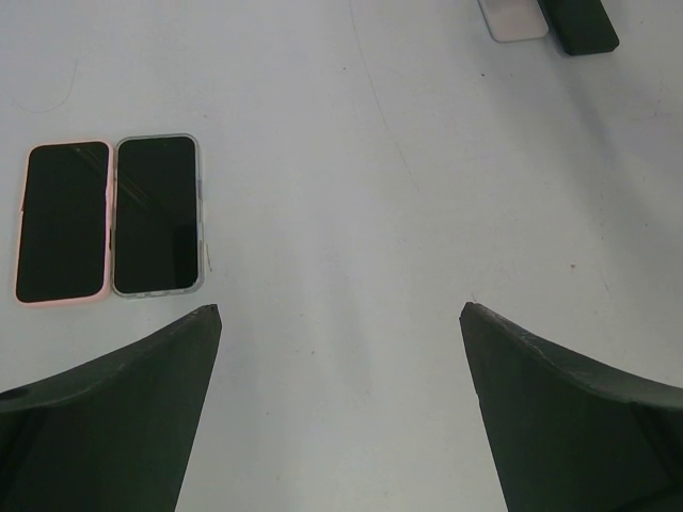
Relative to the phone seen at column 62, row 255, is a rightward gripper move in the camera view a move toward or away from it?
away from

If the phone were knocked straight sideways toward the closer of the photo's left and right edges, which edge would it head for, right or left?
left

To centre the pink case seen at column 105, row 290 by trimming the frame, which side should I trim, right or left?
right

